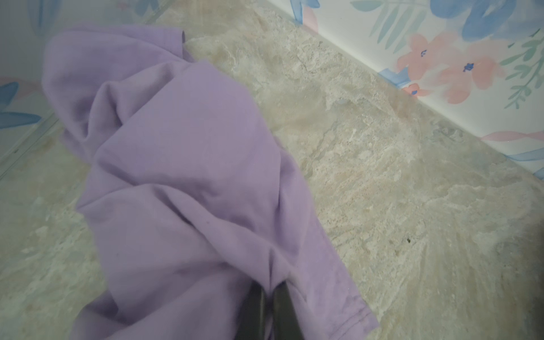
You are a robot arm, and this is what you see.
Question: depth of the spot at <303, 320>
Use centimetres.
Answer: around 8.1 centimetres

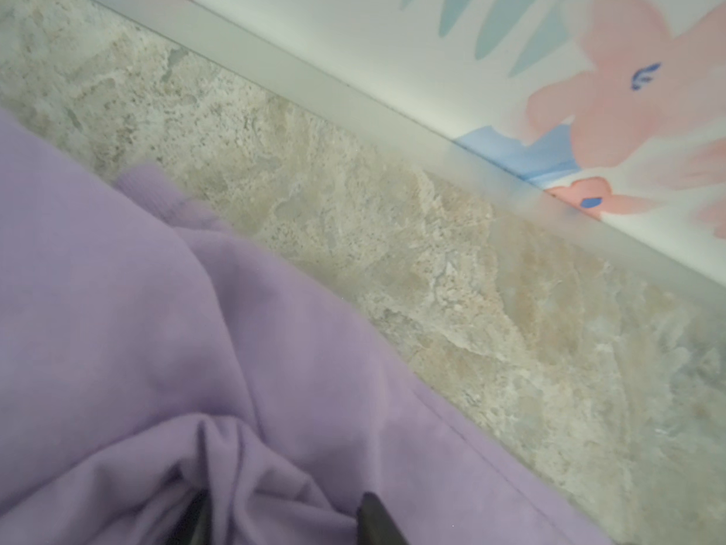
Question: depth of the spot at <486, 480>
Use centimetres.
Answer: around 13.8 centimetres

